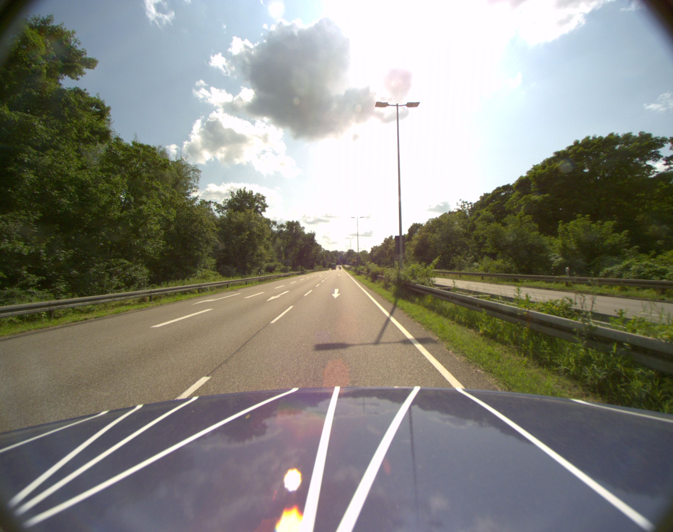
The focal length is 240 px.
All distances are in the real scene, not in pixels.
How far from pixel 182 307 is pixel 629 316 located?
17191 millimetres

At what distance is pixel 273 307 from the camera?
10316 millimetres

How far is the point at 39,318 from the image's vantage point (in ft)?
25.7

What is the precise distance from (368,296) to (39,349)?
11184 mm

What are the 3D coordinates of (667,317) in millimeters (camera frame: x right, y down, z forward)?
(9956, 1462, 7127)

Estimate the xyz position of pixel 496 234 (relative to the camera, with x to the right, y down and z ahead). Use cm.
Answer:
(1495, -322, 2235)

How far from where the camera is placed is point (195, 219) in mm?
20046

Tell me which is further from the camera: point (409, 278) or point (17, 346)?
point (409, 278)

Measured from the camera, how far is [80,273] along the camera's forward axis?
12163 mm

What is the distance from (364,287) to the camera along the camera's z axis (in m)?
17.6

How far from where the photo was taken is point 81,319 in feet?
28.3

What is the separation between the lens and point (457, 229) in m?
46.4

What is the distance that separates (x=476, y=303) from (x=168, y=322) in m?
9.56

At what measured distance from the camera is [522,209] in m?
37.4

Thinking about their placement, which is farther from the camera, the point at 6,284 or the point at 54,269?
the point at 54,269

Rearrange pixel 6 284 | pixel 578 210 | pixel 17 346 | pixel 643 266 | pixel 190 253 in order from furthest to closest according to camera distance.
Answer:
pixel 578 210 > pixel 190 253 > pixel 643 266 > pixel 6 284 > pixel 17 346

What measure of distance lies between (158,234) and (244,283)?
8.91 metres

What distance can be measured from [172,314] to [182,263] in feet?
38.7

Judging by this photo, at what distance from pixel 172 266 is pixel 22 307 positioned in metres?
11.4

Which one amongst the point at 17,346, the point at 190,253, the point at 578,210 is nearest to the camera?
the point at 17,346

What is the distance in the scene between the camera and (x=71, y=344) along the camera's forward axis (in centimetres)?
597

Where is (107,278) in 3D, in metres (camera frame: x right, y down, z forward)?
(-12.49, 0.51, 12.82)

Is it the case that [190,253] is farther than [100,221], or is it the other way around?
[190,253]
